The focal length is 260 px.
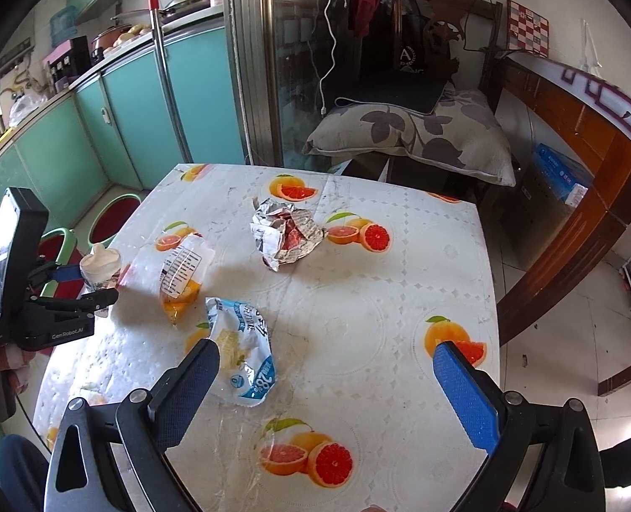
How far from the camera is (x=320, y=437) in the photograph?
175 mm

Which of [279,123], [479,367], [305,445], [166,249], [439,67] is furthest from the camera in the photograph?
[439,67]

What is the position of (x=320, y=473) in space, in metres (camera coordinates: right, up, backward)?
(0.003, -0.176, -0.155)

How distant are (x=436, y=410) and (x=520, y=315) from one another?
297 millimetres

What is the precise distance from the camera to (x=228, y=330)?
224 millimetres

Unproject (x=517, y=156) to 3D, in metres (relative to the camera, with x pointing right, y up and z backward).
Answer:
(0.892, 0.458, -0.829)

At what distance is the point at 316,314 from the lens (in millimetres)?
248

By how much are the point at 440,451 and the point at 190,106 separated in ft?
3.192

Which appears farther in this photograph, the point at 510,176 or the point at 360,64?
the point at 360,64

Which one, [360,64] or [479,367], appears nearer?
[479,367]

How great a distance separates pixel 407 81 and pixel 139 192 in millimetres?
1351

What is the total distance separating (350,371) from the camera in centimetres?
21.2

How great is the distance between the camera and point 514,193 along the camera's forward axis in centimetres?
87.4

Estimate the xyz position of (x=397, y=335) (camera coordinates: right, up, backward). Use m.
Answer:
(0.079, -0.076, -0.232)

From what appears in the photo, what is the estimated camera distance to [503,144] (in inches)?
17.37

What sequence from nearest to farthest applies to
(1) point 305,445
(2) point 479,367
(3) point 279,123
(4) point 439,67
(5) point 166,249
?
(1) point 305,445 → (2) point 479,367 → (5) point 166,249 → (3) point 279,123 → (4) point 439,67

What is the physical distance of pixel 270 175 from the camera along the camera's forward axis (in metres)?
0.389

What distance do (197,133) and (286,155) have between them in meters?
0.480

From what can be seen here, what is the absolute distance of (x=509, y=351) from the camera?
0.620 m

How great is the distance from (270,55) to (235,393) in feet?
1.475

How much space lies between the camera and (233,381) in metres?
0.196

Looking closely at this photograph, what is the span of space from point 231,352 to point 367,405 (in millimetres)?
128

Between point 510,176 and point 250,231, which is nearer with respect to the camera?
point 250,231
